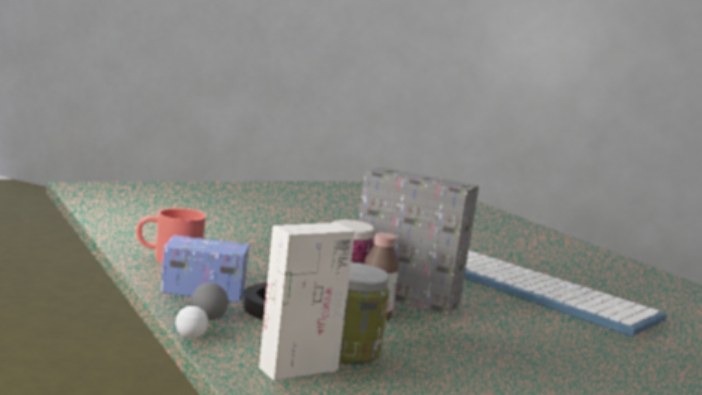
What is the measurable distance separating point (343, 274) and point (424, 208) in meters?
0.313

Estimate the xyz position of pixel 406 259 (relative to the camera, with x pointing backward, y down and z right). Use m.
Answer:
(-1.284, 0.100, 0.087)

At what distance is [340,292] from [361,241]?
239mm

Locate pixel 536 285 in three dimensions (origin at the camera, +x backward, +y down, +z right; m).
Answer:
(-1.432, 0.154, 0.322)

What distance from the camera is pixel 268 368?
970 mm

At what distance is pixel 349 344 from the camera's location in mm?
1027

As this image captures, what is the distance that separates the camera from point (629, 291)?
60.09 inches

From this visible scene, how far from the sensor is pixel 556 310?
1.362 m

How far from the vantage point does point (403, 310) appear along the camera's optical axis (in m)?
1.266

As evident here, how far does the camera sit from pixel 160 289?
3.947 feet

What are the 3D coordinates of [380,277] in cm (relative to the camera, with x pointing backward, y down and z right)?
(-103.8, 10.4, 3.8)

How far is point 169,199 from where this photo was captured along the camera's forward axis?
179.5 cm

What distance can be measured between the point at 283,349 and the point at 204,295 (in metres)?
0.191

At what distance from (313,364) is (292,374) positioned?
0.031 m

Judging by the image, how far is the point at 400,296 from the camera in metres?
1.298

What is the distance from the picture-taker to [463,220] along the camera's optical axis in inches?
48.88
